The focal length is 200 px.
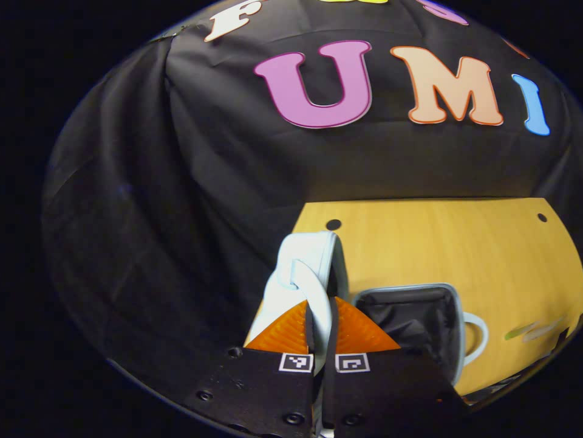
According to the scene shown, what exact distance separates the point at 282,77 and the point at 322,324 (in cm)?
35.2

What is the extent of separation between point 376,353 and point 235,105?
0.41m

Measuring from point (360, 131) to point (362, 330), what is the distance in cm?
32.0

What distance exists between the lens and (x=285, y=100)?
0.26 m

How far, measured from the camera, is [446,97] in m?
0.18

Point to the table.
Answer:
(453, 243)

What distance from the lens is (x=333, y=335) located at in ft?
0.27

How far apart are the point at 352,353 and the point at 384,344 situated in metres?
0.02

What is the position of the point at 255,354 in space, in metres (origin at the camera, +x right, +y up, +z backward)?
(-0.019, -0.066, -0.065)

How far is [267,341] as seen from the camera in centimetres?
8.0

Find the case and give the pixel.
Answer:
[417,323]

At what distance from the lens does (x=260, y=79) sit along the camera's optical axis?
239mm

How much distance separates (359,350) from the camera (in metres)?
0.07

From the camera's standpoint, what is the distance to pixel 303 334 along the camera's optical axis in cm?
8.8

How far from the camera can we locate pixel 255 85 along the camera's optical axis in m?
0.25

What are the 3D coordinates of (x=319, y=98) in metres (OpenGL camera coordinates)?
(0.034, 0.219, -0.253)

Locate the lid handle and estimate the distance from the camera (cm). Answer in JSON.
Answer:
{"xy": [310, 285], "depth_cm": 12.8}
